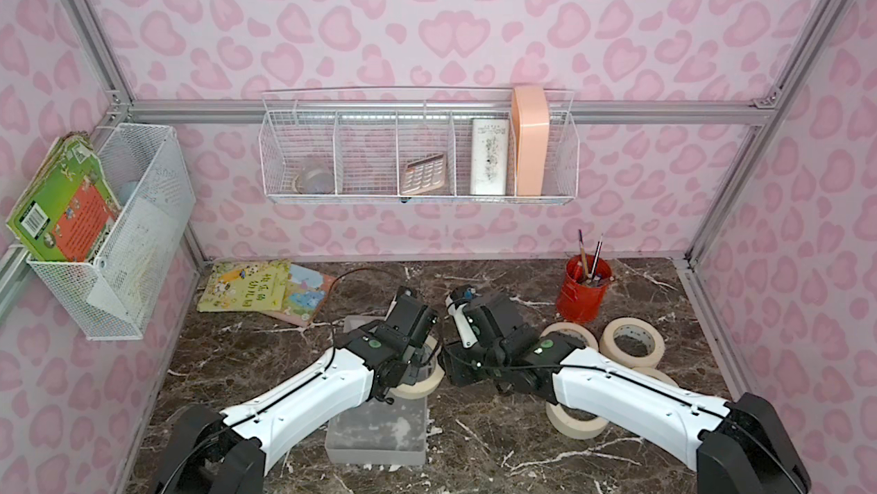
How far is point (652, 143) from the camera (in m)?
1.051
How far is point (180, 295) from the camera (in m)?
1.208
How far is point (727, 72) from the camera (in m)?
0.944
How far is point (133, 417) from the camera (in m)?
1.021
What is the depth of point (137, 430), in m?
1.016
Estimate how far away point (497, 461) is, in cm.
91.8
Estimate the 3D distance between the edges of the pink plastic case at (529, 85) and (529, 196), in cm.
18.3
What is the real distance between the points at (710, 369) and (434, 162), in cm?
68.5
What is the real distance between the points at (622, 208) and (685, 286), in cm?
23.0
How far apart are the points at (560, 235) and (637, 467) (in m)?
0.557
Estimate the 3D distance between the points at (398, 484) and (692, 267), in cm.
87.6
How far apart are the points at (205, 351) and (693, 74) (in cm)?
108.3
